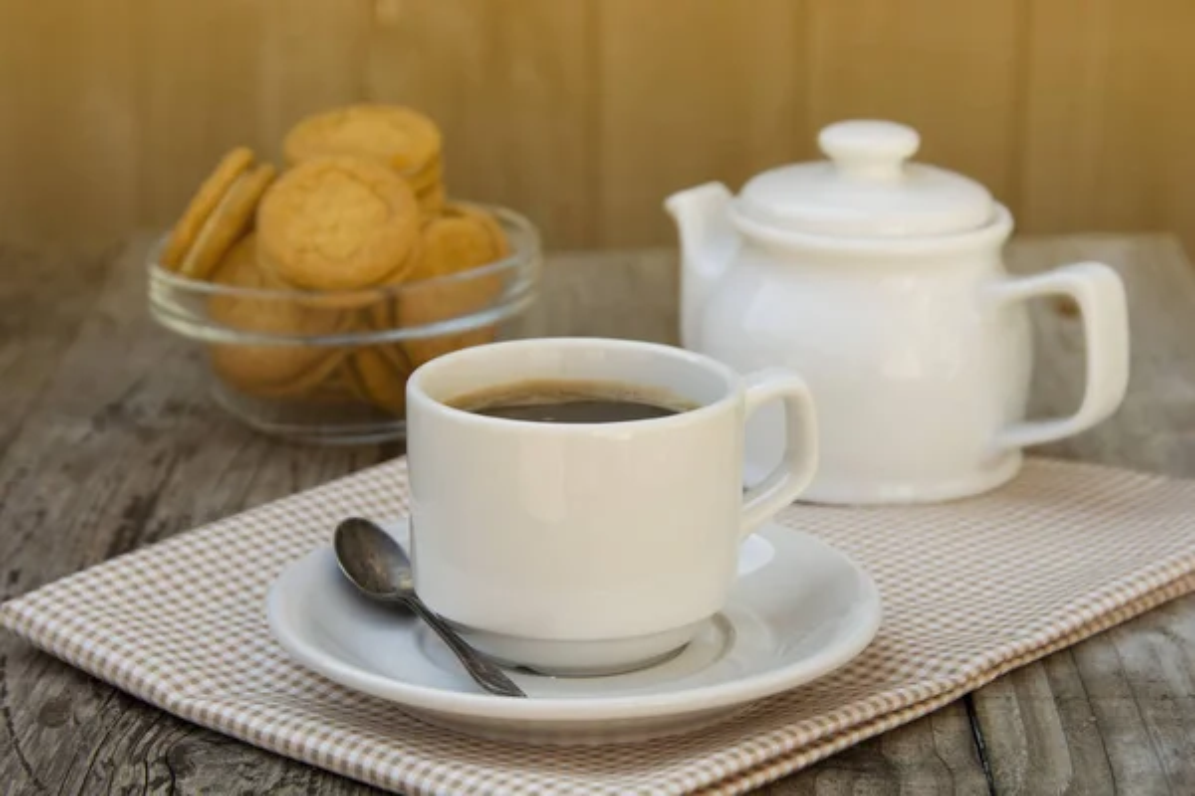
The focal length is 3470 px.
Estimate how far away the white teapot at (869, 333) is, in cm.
109.8
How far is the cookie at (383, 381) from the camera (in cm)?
118.5
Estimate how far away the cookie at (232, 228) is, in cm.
118.3
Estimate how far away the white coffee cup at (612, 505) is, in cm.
92.5
